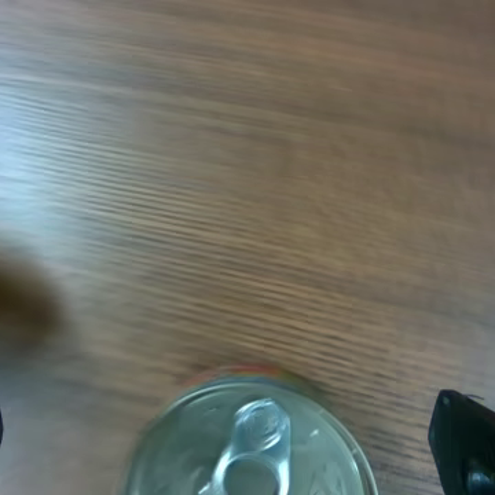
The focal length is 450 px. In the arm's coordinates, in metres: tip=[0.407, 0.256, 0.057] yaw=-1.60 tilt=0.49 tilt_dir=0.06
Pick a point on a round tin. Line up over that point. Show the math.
Round tin: at (245, 439)
Spot straight below the gripper: (225, 351)
Error right in the image ≈ 0.007 m
Error up in the image ≈ -0.019 m
Image right, in the arm's axes = (cos(yaw), sin(yaw)) = (cos(-1.60), sin(-1.60)) = (-0.029, -1.000)
Image up, in the arm's axes = (-sin(yaw), cos(yaw)) = (1.000, -0.029)
Move = error right · image right + error up · image up = 0.007 · (-0.029, -1.000) + (-0.019) · (1.000, -0.029) = (-0.019, -0.006) m
New position = tip + move = (0.407, 0.256) + (-0.019, -0.006) = (0.388, 0.250) m
Length of the move = √((-0.019)² + (-0.006)²) = 0.01992 m
Lined up to begin with (within 0.02 m)? 0.01992 < 0.02, so yes
